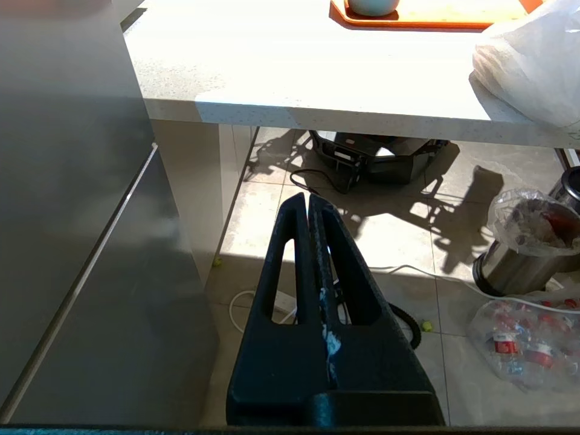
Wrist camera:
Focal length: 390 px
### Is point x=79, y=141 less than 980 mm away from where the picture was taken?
Yes.

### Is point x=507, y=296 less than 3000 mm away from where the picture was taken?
Yes.

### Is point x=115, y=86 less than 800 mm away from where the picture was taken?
Yes.

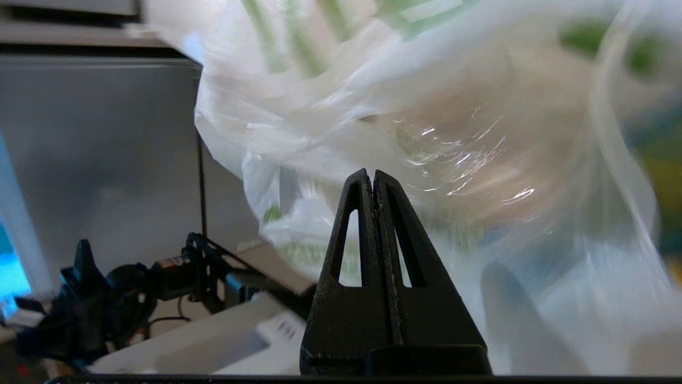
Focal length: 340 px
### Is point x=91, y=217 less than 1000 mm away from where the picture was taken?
Yes.

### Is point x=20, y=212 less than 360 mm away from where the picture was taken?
No.

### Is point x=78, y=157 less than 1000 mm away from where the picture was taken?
Yes.

